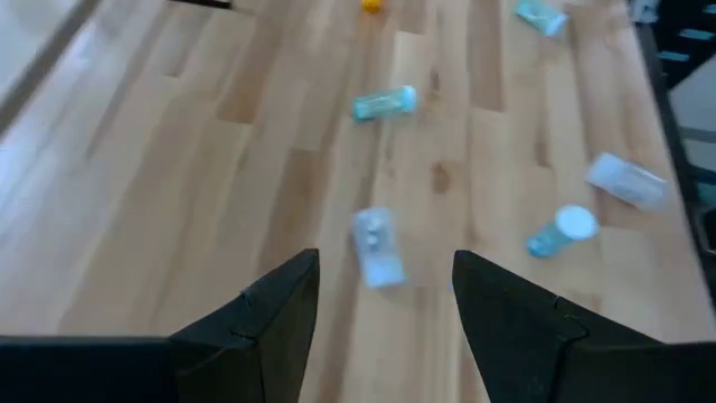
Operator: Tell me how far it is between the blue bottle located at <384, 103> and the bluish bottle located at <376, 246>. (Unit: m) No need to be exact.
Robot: 0.16
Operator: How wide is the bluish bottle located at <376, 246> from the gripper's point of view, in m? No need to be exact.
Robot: 0.04
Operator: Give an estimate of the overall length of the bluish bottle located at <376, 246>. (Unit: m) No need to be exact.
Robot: 0.07
